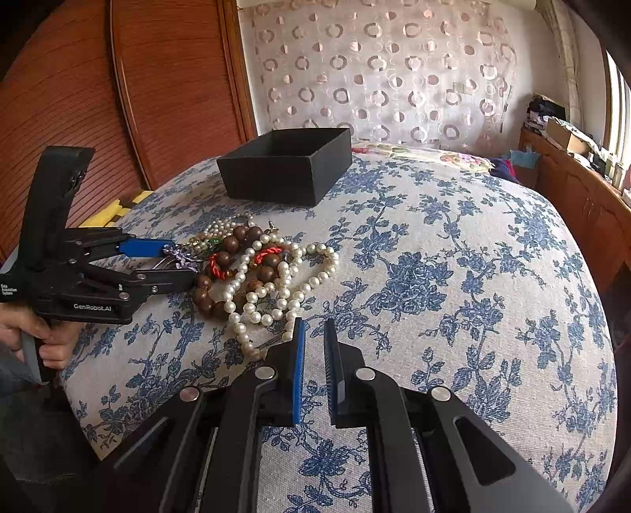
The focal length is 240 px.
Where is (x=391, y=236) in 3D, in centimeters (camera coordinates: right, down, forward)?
(6.6, -2.6, 20.1)

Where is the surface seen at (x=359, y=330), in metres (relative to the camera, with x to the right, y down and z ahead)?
(0.027, 0.038, 0.140)

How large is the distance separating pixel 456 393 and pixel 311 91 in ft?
7.554

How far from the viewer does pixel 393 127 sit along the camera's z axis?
1752 millimetres

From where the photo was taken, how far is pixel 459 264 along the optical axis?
16.7 cm

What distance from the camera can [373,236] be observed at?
0.202 meters

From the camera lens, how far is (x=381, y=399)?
0.215ft

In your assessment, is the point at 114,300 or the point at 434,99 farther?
the point at 434,99

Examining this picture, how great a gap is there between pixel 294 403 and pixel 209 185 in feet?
1.203

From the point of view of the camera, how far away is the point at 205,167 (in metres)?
0.432

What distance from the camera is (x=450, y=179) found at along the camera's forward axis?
27.4 cm

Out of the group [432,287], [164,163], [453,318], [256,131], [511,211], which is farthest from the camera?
[256,131]

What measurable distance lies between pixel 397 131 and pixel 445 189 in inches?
75.85

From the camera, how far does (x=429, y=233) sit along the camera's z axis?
0.197 metres

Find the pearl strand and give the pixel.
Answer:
(272,288)

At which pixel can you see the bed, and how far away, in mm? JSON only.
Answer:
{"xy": [453, 296], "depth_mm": 147}

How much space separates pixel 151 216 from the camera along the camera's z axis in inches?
12.03

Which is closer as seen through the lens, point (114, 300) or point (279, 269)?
point (114, 300)

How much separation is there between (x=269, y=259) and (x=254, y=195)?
12.7 cm
